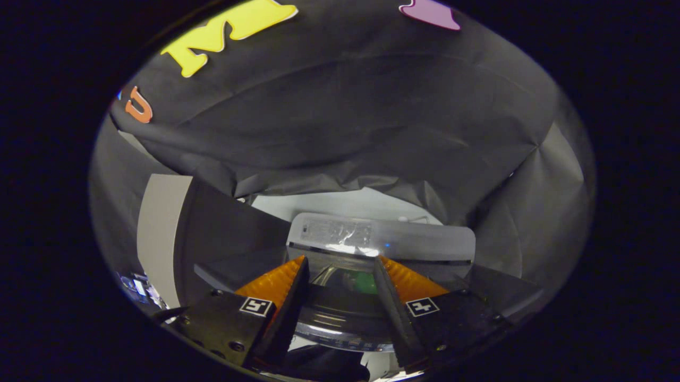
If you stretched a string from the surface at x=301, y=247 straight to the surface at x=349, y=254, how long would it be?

Around 9.6 cm.

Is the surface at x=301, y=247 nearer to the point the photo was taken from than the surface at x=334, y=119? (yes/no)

Yes.

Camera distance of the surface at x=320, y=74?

Around 31.9 cm.

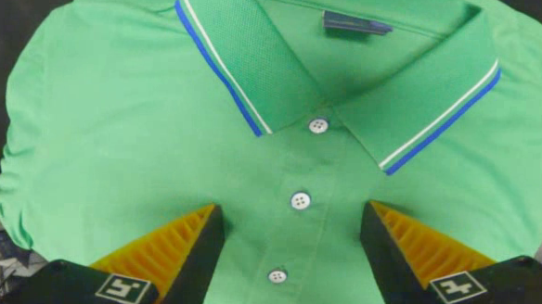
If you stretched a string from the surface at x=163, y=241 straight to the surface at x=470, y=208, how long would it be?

Around 14.6 cm.

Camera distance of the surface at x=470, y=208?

Around 13.0 cm.

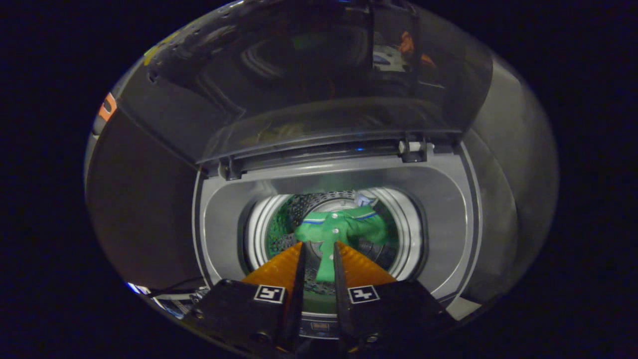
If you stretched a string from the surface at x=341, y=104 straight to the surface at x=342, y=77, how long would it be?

Around 2.8 cm.

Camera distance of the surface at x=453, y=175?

Around 12.3 cm.

